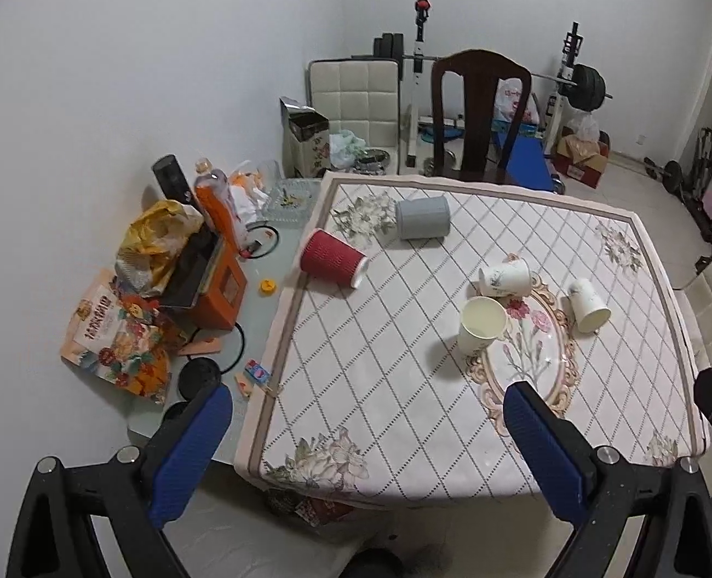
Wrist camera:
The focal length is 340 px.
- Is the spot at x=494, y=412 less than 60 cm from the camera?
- Yes.
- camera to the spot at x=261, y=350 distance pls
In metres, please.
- That's 0.575 m.
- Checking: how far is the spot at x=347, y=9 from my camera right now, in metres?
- The spot at x=347, y=9 sits about 1.673 m away.
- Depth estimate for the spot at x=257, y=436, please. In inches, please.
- The spot at x=257, y=436 sits about 18.8 in away.
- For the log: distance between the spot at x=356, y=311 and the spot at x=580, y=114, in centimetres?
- Roughly 221.7 cm.
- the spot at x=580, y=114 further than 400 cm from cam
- No.
